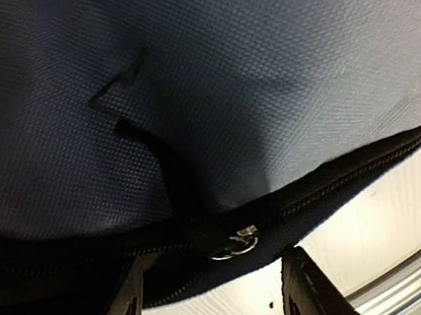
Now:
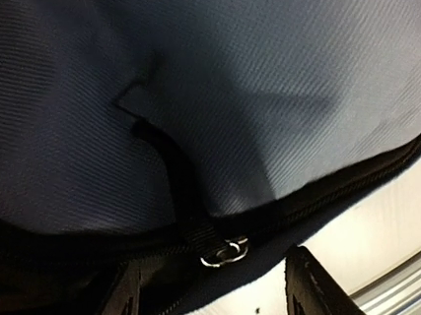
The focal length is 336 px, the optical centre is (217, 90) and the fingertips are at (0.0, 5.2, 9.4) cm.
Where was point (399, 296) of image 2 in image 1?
[413, 286]
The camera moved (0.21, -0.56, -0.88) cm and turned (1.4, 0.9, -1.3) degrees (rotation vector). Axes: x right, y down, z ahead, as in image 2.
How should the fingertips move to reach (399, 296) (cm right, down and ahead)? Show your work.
Match in image 1: (413, 286)
Lens distortion: too large to triangulate
Depth ~ 24.2 cm
Right of the camera ~ 17.1 cm
Down from the camera ~ 19.4 cm
Offset = (right, down, depth) - fingertips = (17.1, 19.4, 24.2) - (0.0, 5.2, 9.4) = (17.1, 14.2, 14.8) cm
Between the fingers? no
